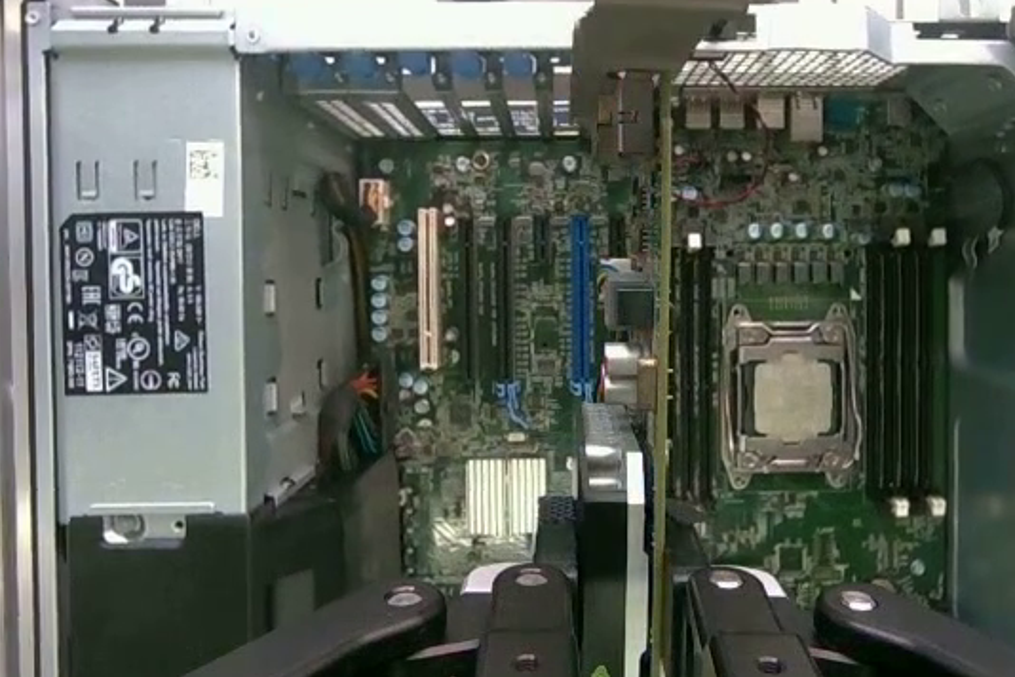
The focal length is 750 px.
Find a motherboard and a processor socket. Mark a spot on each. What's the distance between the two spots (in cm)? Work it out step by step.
Motherboard: pixel (516, 250), depth ~ 41.1 cm
Processor socket: pixel (791, 383), depth ~ 41.0 cm
Gap in the image plane ~ 16.8 cm
Depth gap = 41.1 - 41.0 = 0.1 cm
Straight-line distance = sqrt(gap in the image plane**2 + depth gap**2) = sqrt(16.8**2 + 0.1**2) = 16.8 cm
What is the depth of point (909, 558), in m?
0.42
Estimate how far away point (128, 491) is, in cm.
26.3
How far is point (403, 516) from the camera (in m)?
0.41
